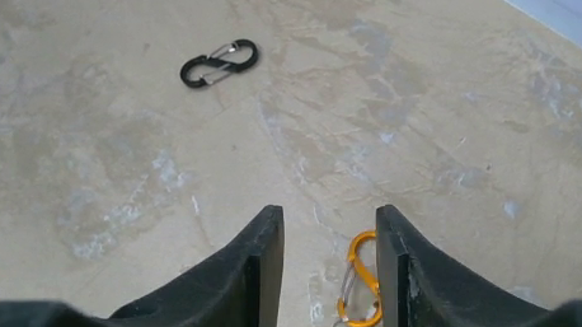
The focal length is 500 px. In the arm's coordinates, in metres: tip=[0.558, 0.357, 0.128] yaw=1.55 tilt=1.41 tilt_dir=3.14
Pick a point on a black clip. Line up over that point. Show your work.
Black clip: at (215, 60)
Spot straight below the gripper: (357, 301)
Error right in the image ≈ -0.085 m
Error up in the image ≈ 0.151 m
Image right, in the arm's axes = (cos(yaw), sin(yaw)) = (cos(1.55), sin(1.55)) = (0.021, 1.000)
Image up, in the arm's axes = (-sin(yaw), cos(yaw)) = (-1.000, 0.021)
Move = error right × image right + error up × image up = -0.085 × (0.021, 1.000) + 0.151 × (-1.000, 0.021) = (-0.153, -0.082) m
Target = tip + move = (0.558, 0.357) + (-0.153, -0.082) = (0.405, 0.275) m
Length of the move = √((-0.153)² + (-0.082)²) = 0.174 m
Lined up before moving (within 0.02 m)? 0.174 ≥ 0.02, so no
